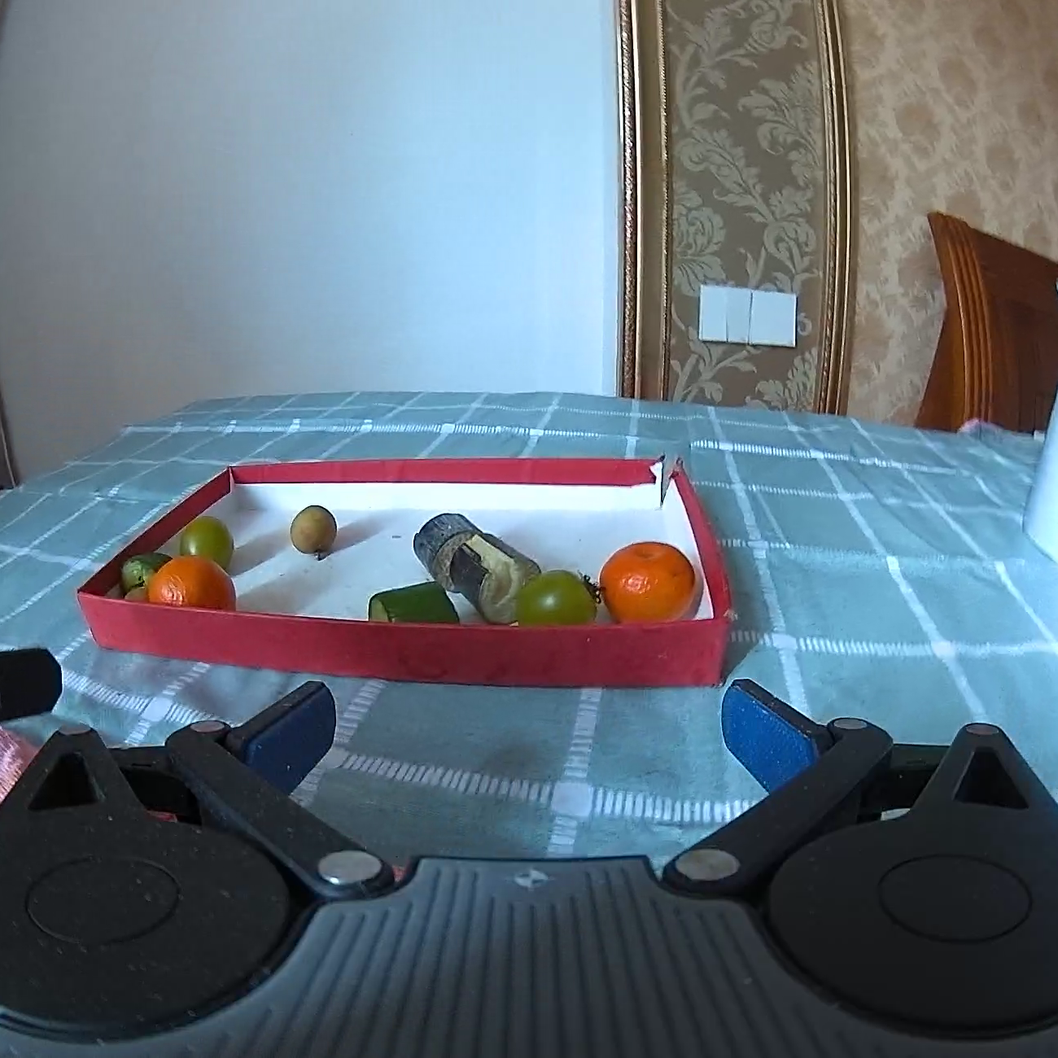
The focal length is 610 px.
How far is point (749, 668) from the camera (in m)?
0.254
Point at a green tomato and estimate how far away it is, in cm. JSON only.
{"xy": [207, 541], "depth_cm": 31.2}
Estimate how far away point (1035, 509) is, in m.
0.363
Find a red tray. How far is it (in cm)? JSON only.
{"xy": [404, 648], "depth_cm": 23.7}
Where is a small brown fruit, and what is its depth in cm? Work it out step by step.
Pixel: (314, 528)
Endpoints: (304, 553), (321, 506)
Span in pixels = sqrt((321 - 304)^2 + (553 - 506)^2) = 50 px
True span: about 2.9 cm
Distance = focal length * true span / span in pixels = 610 * 2.9 / 50 = 35.4 cm
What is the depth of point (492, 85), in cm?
77.7
